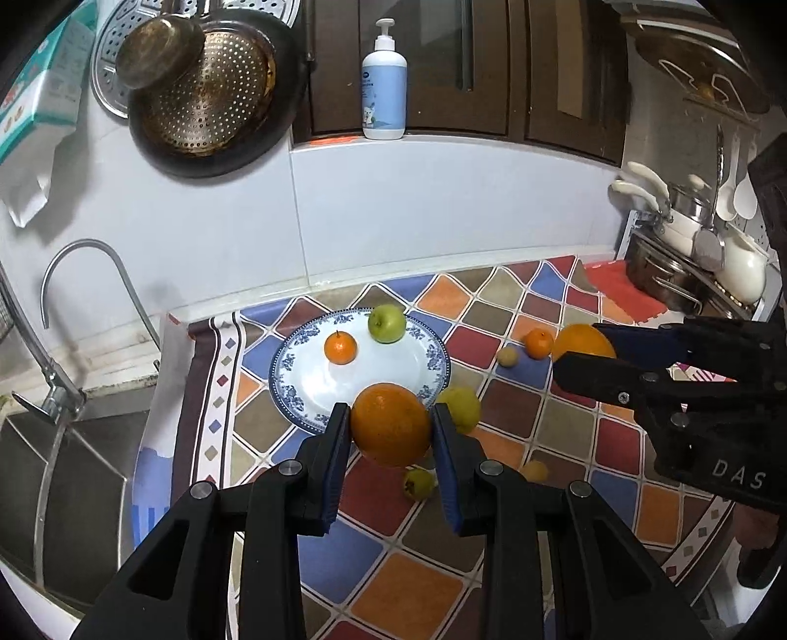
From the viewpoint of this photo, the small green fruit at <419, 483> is 23 cm away.
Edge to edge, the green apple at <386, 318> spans 5 cm.
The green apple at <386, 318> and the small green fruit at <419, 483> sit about 21 cm from each other.
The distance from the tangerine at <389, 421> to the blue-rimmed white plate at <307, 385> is 26 cm.
